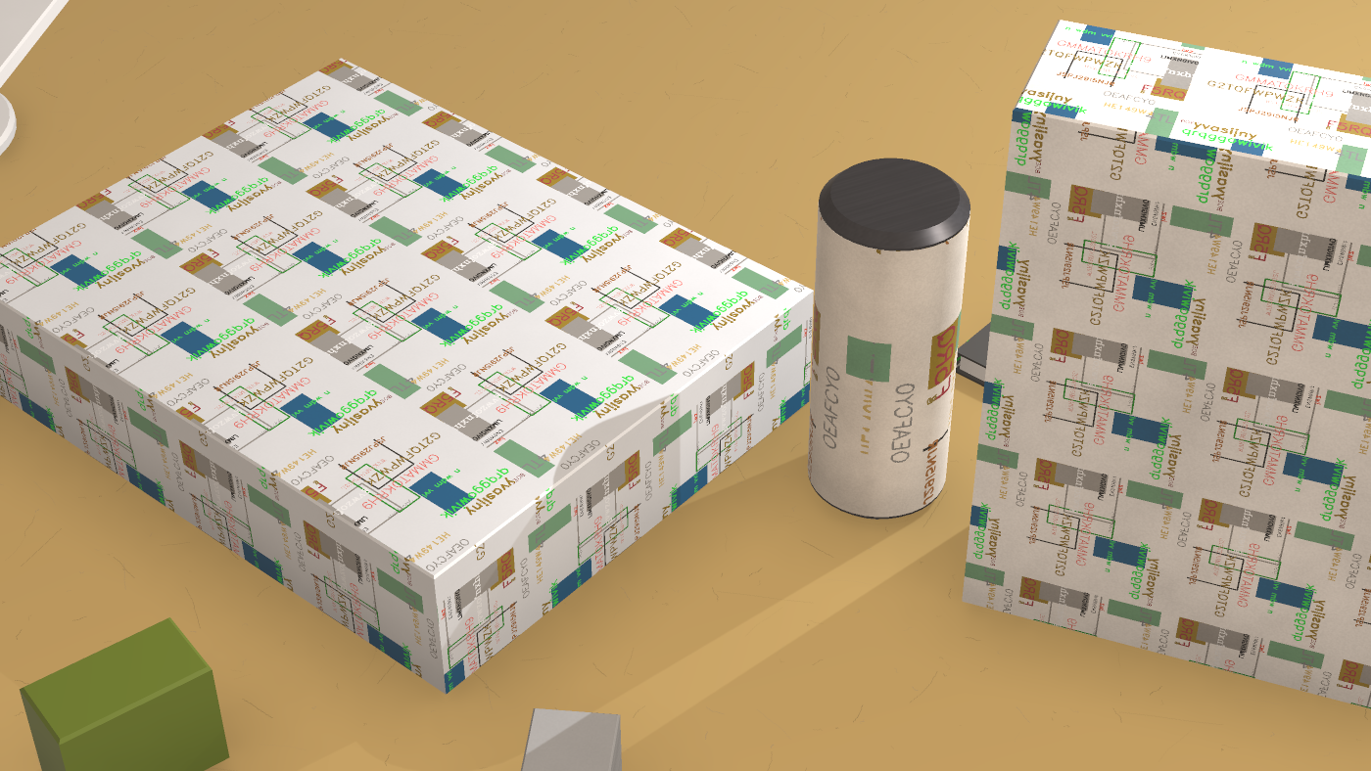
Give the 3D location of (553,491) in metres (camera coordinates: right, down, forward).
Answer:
(-0.046, 0.037, 0.797)

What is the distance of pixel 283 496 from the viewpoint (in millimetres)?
803

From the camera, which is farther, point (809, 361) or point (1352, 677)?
point (809, 361)

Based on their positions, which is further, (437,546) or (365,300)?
(365,300)

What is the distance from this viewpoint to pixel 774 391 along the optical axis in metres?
0.892

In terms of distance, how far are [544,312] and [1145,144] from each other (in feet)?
0.884

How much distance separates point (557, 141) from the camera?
3.491ft

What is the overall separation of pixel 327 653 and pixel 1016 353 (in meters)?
0.266

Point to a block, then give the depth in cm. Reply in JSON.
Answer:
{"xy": [129, 708], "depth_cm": 73.4}

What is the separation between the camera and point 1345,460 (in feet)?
2.396

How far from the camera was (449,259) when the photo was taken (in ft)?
2.944

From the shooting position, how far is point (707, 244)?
0.904 m

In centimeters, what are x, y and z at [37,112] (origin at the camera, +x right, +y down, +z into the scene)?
(-30.7, -13.0, 108.5)

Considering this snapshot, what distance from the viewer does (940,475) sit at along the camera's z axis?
0.864 meters

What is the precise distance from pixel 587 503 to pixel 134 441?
0.587 ft

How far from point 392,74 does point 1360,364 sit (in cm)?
55.3

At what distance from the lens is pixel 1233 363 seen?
0.723 metres

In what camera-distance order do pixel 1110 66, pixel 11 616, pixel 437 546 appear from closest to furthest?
pixel 1110 66 → pixel 437 546 → pixel 11 616
